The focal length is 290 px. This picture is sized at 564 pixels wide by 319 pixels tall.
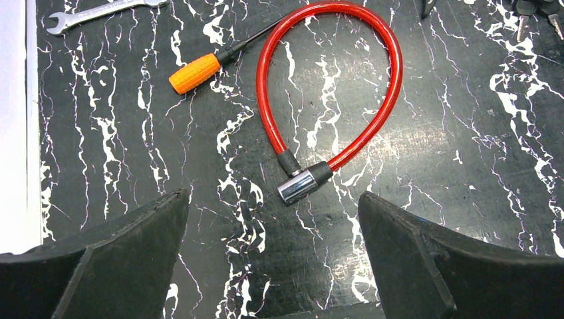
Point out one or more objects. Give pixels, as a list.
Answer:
- red cable lock (394, 74)

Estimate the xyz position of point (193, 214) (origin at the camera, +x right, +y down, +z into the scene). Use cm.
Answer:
(-9.8, 6.1, 33.7)

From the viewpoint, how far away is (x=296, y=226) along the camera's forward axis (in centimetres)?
32.0

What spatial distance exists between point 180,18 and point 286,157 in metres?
0.242

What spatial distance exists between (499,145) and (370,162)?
0.139 meters

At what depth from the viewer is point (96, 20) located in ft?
1.307

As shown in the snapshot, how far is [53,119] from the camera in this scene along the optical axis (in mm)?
381

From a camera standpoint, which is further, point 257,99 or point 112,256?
point 257,99

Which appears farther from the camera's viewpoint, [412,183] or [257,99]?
[257,99]

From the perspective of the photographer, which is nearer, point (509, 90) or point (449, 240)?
point (449, 240)

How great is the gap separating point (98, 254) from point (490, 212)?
13.86 inches

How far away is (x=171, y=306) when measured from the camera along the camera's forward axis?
32.3cm

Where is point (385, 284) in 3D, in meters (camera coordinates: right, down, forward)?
(0.043, 0.049, 0.114)

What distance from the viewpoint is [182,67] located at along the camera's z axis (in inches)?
14.56

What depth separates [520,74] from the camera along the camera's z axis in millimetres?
317

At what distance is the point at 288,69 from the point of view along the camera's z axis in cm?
35.1

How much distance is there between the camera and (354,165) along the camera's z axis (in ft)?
1.060

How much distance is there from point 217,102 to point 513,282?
34.0cm
